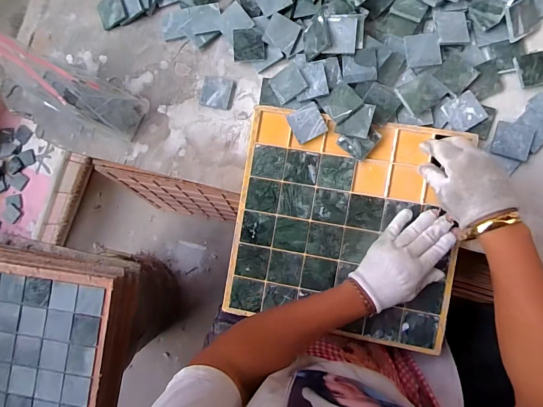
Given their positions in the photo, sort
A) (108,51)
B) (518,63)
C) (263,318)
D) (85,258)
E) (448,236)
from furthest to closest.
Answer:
(85,258) > (108,51) > (518,63) > (448,236) > (263,318)

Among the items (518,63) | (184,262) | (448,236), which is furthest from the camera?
(184,262)

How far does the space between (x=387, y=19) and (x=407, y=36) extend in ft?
0.15

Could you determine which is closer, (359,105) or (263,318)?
(263,318)

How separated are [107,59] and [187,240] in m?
0.58

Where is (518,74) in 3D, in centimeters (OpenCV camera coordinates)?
(36.1, -18.8, 47.7)

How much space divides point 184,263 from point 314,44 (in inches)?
28.96

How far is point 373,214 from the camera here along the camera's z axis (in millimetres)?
485

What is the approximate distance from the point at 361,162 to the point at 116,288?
470 mm

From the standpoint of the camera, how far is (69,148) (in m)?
0.54

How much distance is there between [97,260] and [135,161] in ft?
0.79

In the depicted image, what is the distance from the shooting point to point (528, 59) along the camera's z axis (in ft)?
1.56

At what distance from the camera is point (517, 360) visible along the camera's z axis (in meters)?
0.34

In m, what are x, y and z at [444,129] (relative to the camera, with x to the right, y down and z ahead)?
(0.251, -0.107, 0.473)

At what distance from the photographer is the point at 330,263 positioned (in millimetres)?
493

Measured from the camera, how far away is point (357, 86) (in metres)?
0.51

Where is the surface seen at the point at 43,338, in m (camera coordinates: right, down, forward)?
(-0.380, 0.224, 0.543)

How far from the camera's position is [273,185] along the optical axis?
1.667 ft

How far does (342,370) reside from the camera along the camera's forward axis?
42.3 centimetres

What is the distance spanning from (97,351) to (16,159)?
726 mm

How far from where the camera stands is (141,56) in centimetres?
55.1

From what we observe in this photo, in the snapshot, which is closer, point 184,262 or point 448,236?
point 448,236

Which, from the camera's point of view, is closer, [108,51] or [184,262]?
[108,51]
